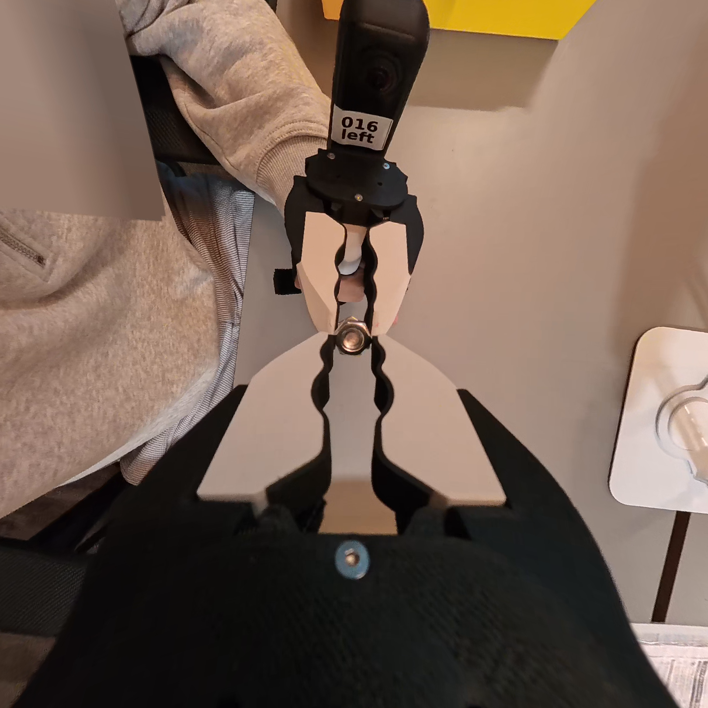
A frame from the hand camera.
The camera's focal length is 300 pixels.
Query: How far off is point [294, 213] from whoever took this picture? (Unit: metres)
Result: Looks like 0.194 metres.
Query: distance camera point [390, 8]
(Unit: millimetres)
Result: I'd say 141 millimetres.
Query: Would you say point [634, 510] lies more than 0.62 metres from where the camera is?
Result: no
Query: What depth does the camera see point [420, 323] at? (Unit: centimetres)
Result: Its depth is about 35.6 centimetres.
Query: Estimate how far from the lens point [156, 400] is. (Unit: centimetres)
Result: About 27.1 centimetres from the camera.
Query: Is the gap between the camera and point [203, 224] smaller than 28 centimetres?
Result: no
